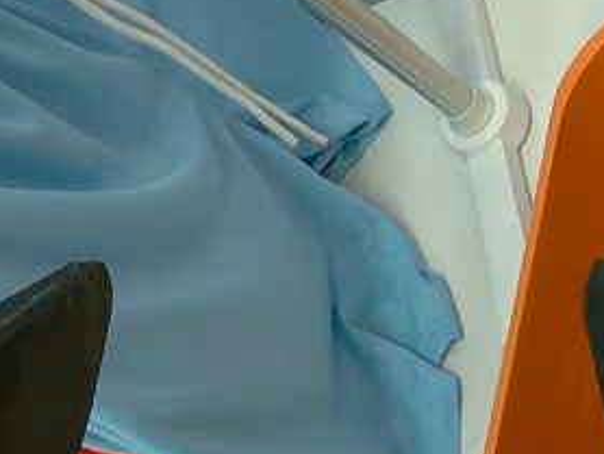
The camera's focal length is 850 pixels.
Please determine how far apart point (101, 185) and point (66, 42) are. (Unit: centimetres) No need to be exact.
9 cm

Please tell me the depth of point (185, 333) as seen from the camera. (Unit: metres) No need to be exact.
I'd estimate 0.40 m.

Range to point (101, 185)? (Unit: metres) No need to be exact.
It's roughly 0.40 m from the lens.

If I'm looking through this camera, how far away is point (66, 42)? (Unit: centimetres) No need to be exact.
Depth: 44 cm.

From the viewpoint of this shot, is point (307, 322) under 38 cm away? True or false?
false

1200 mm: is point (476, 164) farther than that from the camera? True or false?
false

